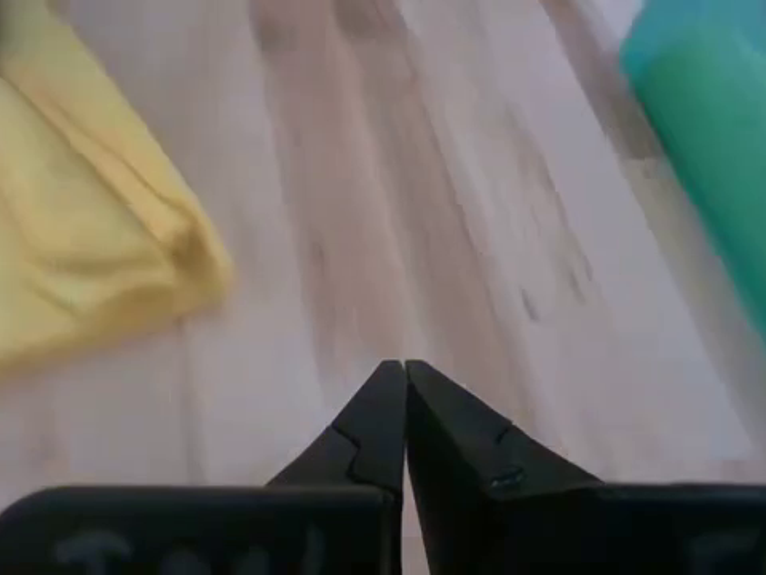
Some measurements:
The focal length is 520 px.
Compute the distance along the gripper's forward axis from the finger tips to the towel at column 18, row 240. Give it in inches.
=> About 3 inches
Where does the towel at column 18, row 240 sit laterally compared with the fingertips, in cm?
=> 13 centimetres left
